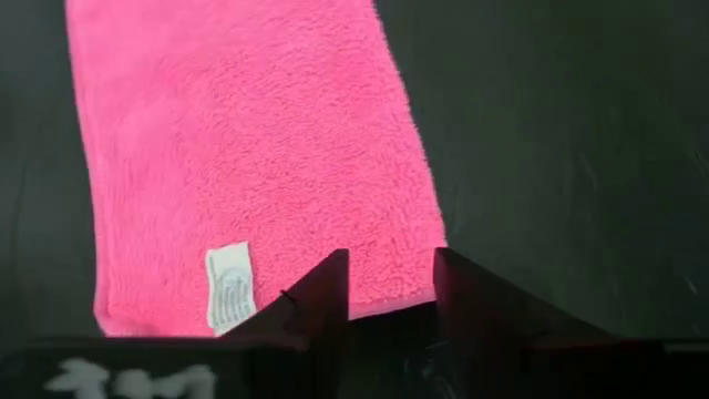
Would you say the point at column 325, row 197 sits under 10 in away from the camera? Reply YES or NO.
=> YES
I need the actual distance from the point at column 626, row 181 to the point at column 542, row 156, not the on-screen one. Reply in plain English.
=> Straight-line distance, the point at column 626, row 181 to the point at column 542, row 156: 1.4 in.
distance camera the point at column 542, row 156
Use a full sentence.
=> From where the picture was taken, the point at column 542, row 156 is about 6.1 in away.
Is the point at column 624, row 53 less than 4.7 in away from where the picture was taken? Reply YES or NO.
=> NO
Find the depth of the point at column 447, row 234. Use a full sentence.
=> The point at column 447, row 234 appears at a camera distance of 6.0 in.
What is the distance between the camera and the point at column 588, row 304? Use a full sentence.
=> Measured from the camera, the point at column 588, row 304 is 5.6 in away.
